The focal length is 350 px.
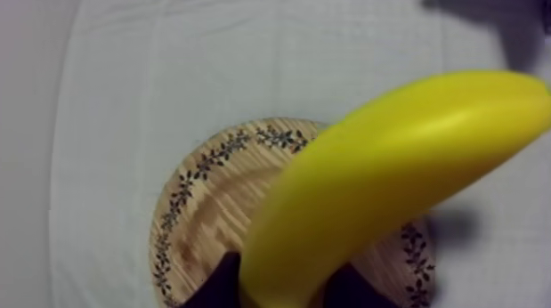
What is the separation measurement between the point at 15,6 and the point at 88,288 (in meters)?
0.473

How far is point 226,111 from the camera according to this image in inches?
14.97

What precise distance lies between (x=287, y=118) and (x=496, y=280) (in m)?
0.273

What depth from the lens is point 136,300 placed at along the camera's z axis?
44.4 cm

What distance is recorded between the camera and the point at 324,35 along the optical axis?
1.107ft

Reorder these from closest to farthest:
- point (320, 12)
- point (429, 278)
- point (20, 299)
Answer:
point (429, 278) → point (320, 12) → point (20, 299)

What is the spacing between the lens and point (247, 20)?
0.369m

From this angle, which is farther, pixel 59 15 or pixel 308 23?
pixel 59 15

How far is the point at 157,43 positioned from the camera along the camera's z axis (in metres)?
0.418

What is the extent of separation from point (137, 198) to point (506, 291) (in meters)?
0.455

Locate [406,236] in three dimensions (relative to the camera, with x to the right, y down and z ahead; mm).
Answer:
(120, 75, 294)

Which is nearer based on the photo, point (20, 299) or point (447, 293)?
point (447, 293)

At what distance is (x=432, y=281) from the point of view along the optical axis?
0.286 metres

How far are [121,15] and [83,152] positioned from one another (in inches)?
8.49

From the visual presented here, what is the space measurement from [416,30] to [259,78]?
0.564 feet

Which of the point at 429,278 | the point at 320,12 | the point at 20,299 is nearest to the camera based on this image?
the point at 429,278

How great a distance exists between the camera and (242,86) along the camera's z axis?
1.223 ft

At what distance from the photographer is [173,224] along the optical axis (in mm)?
386

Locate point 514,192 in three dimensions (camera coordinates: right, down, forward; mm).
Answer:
(230, 37, 272)

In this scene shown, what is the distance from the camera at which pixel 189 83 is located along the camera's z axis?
0.399 meters

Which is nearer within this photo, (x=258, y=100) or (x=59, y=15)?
(x=258, y=100)

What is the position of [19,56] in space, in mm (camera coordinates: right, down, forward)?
(-399, -152, 411)

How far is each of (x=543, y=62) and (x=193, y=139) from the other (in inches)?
15.50
